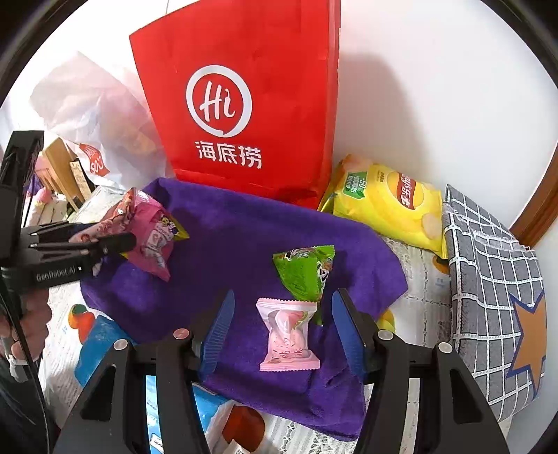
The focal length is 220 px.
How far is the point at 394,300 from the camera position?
0.20 meters

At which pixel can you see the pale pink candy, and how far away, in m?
[287, 335], 0.161 m

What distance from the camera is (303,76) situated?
0.435 feet

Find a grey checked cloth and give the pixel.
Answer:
[488,272]

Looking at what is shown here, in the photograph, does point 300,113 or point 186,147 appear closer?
point 300,113

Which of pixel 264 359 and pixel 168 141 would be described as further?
pixel 168 141

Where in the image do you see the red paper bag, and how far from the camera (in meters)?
(244, 104), 0.171 meters

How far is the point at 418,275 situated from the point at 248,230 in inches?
8.73

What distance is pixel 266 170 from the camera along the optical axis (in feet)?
0.74

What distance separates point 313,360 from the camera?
16.1cm

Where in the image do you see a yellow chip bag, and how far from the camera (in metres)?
(390, 206), 0.239 metres

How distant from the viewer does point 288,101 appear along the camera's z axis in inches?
6.14

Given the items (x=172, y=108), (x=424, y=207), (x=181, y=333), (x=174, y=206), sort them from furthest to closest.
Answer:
(x=174, y=206) → (x=424, y=207) → (x=172, y=108) → (x=181, y=333)

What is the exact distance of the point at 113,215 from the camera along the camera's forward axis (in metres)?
0.18

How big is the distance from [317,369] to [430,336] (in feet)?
0.45

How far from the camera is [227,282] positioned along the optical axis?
0.23 meters

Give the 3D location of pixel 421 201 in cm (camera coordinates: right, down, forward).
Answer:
(18.5, -4.8, 24.2)

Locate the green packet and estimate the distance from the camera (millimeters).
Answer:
(305,272), 177 millimeters

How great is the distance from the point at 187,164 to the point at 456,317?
0.38 metres

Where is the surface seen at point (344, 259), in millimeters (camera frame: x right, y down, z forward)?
(65, 23, 226)

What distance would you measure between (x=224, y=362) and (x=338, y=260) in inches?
6.19

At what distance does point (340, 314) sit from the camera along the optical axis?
0.321ft
